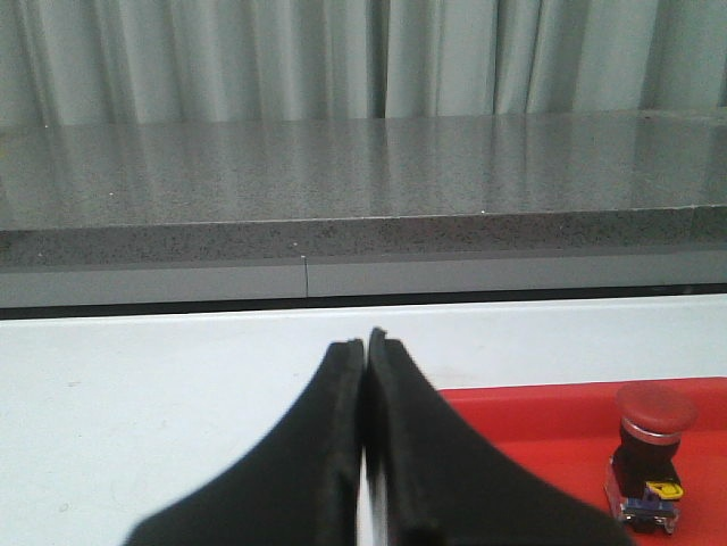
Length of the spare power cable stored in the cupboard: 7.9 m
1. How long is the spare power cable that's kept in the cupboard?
The spare power cable is 7.9 m long.
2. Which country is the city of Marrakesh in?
Marrakesh is in Morocco.
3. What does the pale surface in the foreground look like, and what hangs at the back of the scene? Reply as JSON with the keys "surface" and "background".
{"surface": "smooth and white", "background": "pale grey curtain"}
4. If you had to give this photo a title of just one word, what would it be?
Gripper
5. What distance is the red button at [650, 469] from the camera at, in millimetres? Roughly is fine. Tell me briefly.
294 mm, roughly.
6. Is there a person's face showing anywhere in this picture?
No, there's no face in the picture.
